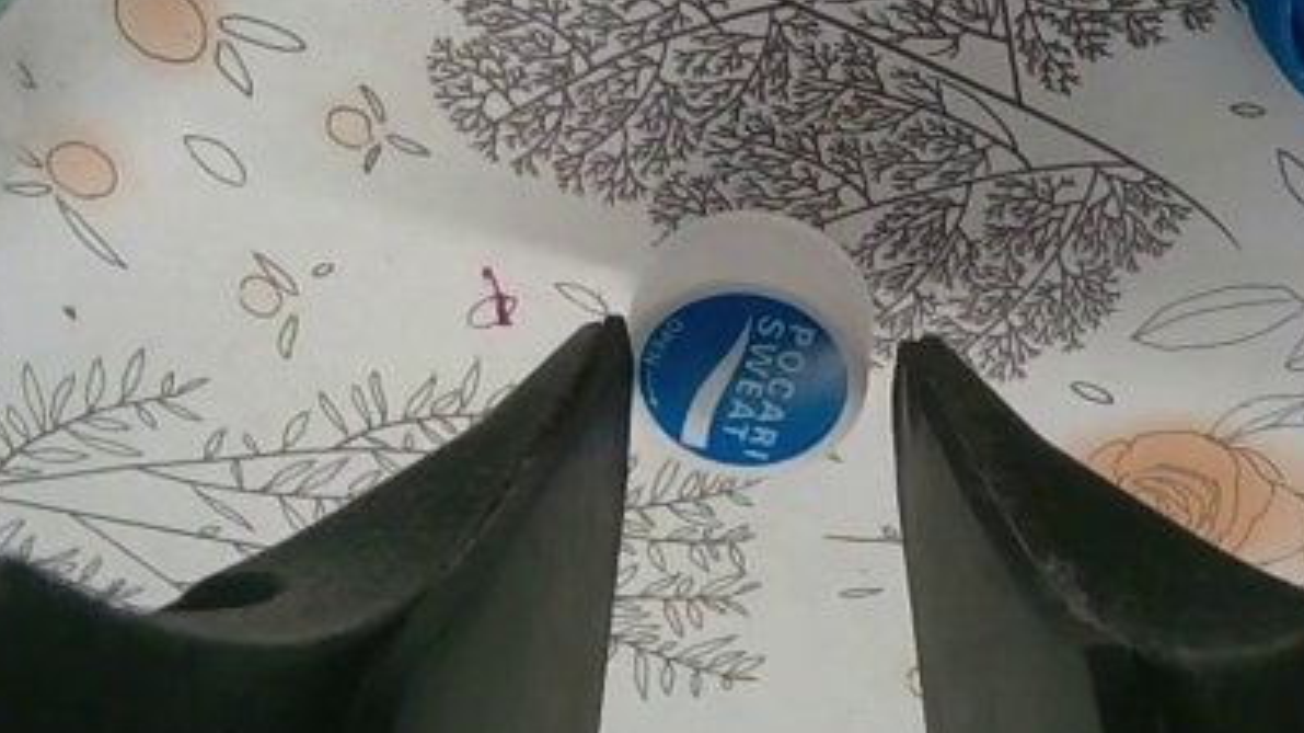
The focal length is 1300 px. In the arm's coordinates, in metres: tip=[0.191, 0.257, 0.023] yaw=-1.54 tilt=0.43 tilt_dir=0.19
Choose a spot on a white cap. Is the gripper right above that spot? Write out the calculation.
White cap: at (750, 376)
Spot straight below the gripper: (760, 358)
Error right in the image ≈ 0.000 m
Error up in the image ≈ 0.003 m
Image right, in the arm's axes = (cos(yaw), sin(yaw)) = (cos(-1.54), sin(-1.54)) = (0.031, -1.000)
Image up, in the arm's axes = (-sin(yaw), cos(yaw)) = (1.000, 0.031)
Move = error right * image right + error up * image up = 0.000 * (0.031, -1.000) + 0.003 * (1.000, 0.031) = (0.003, 0.000) m
Target = tip + move = (0.191, 0.257) + (0.003, 0.000) = (0.194, 0.257) m
Length of the move = sqrt(0.003^2 + 0.000^2) = 0.003 m
Lined up (within 0.02 m)? 0.003 < 0.02, so yes
